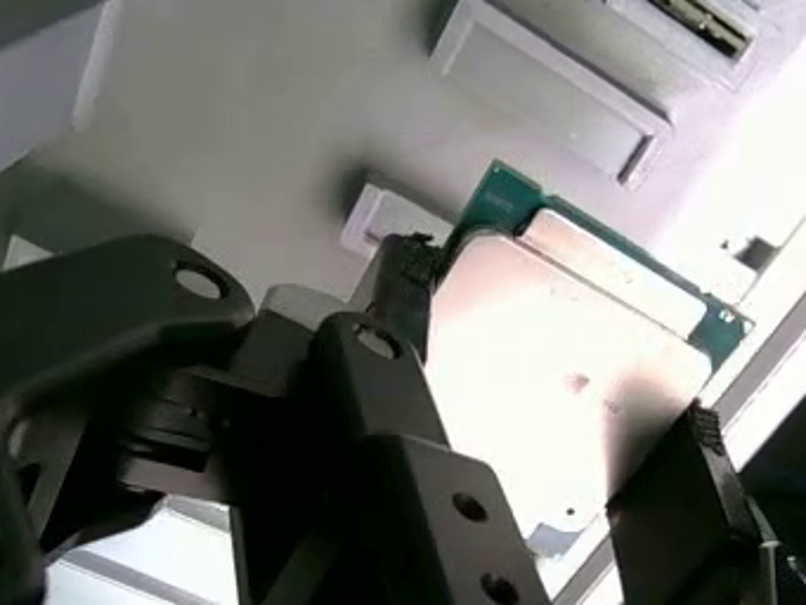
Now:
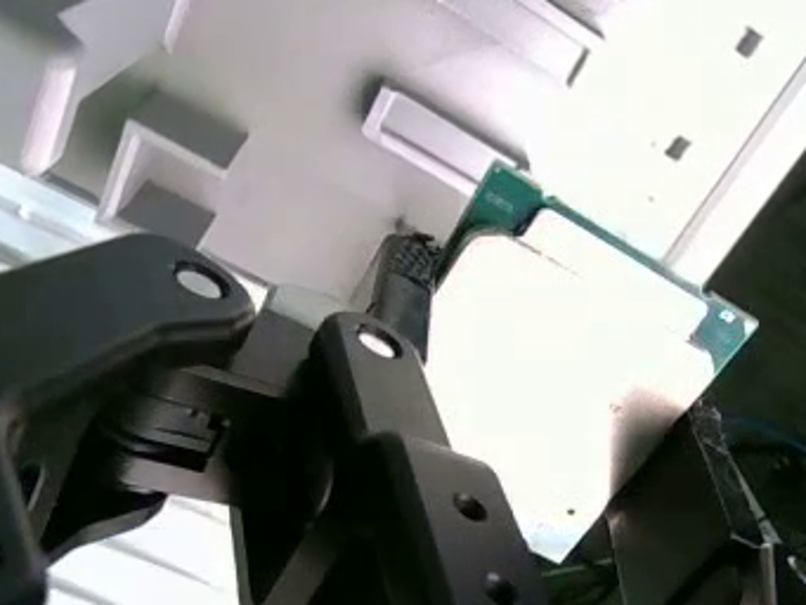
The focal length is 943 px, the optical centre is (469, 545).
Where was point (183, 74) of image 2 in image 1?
[102, 163]
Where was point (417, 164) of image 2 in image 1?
hidden
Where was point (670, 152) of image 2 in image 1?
[748, 260]
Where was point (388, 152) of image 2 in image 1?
hidden
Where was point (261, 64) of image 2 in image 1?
[205, 151]
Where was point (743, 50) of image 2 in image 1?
out of view
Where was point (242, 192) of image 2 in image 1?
hidden
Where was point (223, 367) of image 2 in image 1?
on the gripper
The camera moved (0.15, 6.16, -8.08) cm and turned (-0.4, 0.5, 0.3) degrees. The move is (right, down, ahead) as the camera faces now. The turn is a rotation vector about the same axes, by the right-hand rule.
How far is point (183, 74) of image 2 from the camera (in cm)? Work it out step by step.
Match in image 1: (102, 163)
Lens distortion: small
Corrected for the turn = (102, 163) rotated by (0.4, -0.5, -0.3) degrees = (89, 156)
Parallax in x = 89 - 183 = -94 px
Pixels from centre = 89 - 469 = -380 px
Depth = (focal length * move right - pixels from centre * move ahead) / parallax = (943 * 0.15 - (-380) * (-8.08)) / (-94) = (141.45 - 3070.4) / (-94) = -2928.95 / (-94) = 31.2 cm
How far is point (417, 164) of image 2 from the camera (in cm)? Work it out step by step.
Match in image 1: hidden, so can't triangulate
Depth by eye ≈ 33.3 cm
